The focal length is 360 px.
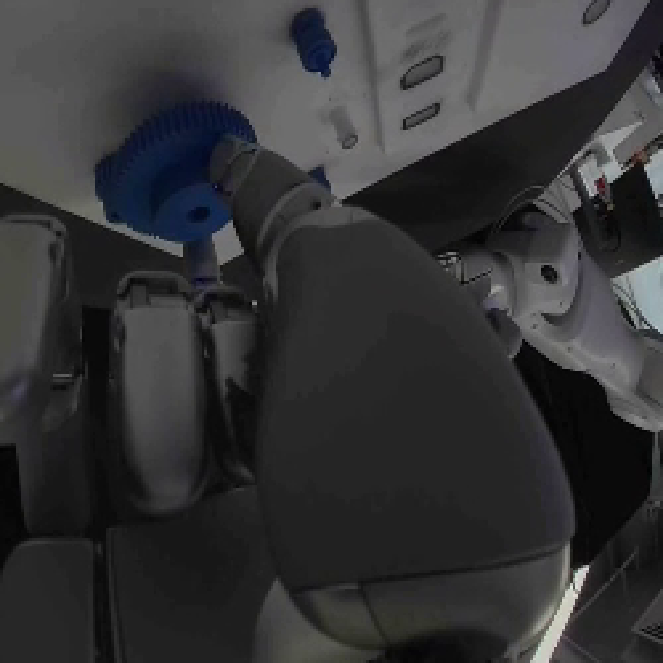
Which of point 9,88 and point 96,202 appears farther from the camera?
point 96,202

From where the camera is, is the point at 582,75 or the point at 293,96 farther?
the point at 582,75

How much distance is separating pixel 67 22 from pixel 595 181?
184.4cm

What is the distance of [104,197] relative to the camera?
0.423ft

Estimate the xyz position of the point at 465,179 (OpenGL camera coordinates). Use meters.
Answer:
(0.148, 0.128, -0.357)

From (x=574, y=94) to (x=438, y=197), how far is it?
17.0 centimetres

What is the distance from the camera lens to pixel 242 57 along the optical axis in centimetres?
11.6

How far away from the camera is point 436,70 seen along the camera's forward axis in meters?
0.157

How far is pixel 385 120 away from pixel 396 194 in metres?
0.145

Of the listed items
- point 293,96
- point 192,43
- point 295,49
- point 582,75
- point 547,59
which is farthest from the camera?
point 582,75

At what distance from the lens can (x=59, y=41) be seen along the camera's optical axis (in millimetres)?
73

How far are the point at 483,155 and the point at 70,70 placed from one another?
341 mm

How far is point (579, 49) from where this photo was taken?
7.10 inches

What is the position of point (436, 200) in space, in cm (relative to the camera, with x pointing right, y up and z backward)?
(12.2, 11.7, -38.6)

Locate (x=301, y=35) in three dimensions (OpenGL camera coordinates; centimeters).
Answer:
(-0.9, 8.6, -11.1)

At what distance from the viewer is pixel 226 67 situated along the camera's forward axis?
117 millimetres

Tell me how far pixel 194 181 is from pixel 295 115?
0.062m

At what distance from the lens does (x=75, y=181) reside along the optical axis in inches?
5.16

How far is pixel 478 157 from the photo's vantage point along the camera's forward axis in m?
0.317

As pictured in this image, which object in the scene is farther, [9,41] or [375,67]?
[375,67]

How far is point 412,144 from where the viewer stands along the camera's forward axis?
22.1 cm

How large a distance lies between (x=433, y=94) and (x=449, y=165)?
14.2 centimetres

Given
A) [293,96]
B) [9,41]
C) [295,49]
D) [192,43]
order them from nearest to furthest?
[9,41]
[192,43]
[295,49]
[293,96]
